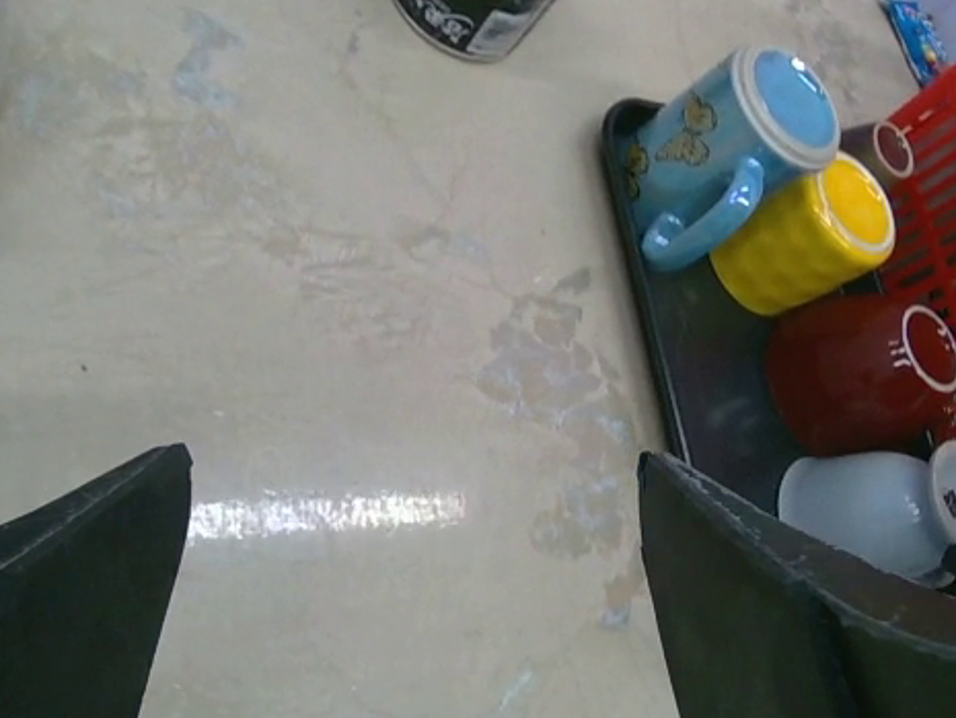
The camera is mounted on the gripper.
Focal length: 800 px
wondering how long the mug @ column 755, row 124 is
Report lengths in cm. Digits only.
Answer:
13.0
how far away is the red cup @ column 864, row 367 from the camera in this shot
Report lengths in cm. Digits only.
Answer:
48.6
